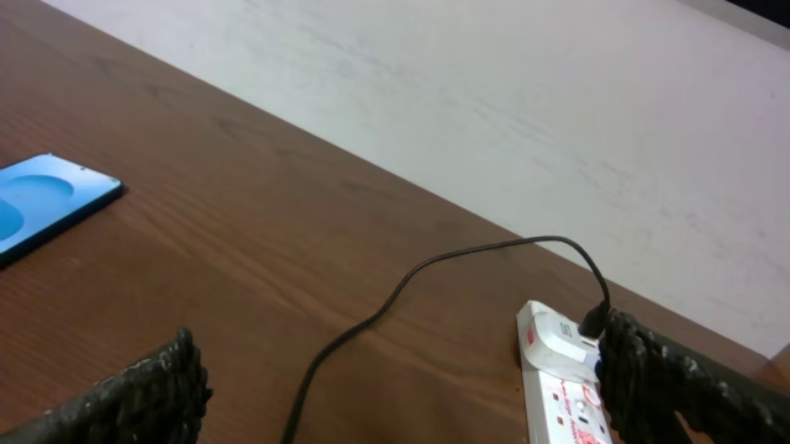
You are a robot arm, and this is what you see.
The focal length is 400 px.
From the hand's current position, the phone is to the left.
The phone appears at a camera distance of 31.3 cm.
